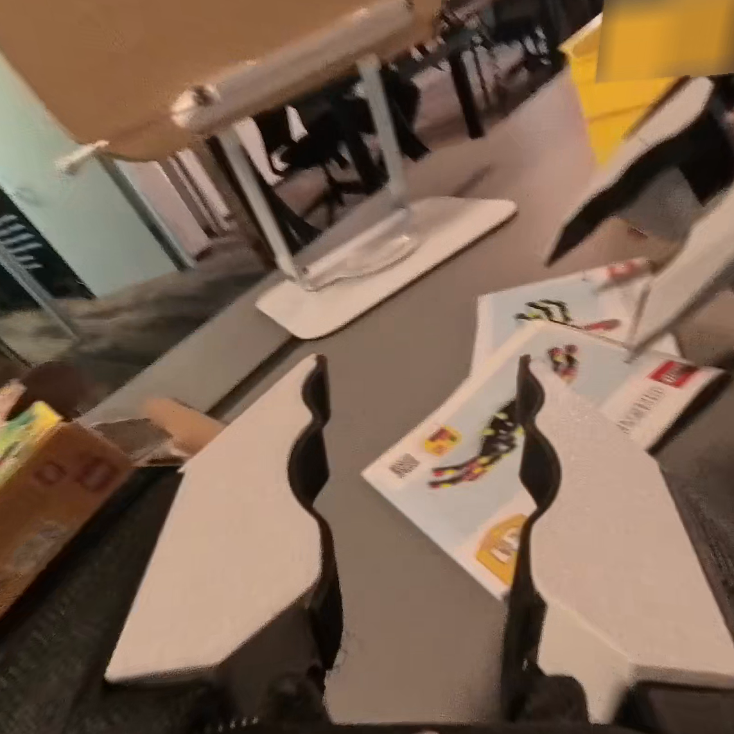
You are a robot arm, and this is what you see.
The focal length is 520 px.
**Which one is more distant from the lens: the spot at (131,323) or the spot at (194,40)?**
spot at (131,323)

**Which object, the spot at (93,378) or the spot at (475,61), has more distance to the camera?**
spot at (475,61)

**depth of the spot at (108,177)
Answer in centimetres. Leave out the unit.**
398

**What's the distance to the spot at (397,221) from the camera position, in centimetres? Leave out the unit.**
54

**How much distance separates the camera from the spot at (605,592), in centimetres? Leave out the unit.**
7

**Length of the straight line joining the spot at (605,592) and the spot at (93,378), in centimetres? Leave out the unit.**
334

